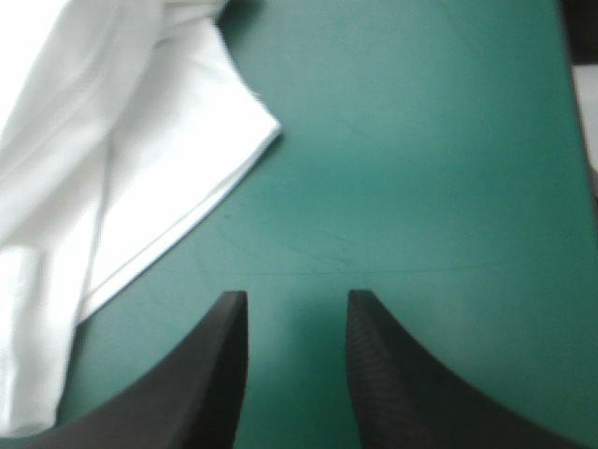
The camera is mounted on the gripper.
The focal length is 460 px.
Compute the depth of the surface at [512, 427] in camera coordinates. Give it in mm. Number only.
62

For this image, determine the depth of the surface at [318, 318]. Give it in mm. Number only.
178

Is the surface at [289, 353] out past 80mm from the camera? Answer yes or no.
Yes

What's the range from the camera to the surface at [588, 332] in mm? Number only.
167

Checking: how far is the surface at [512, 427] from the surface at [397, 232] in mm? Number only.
121

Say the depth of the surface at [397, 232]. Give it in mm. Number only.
182

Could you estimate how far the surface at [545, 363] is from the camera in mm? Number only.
166

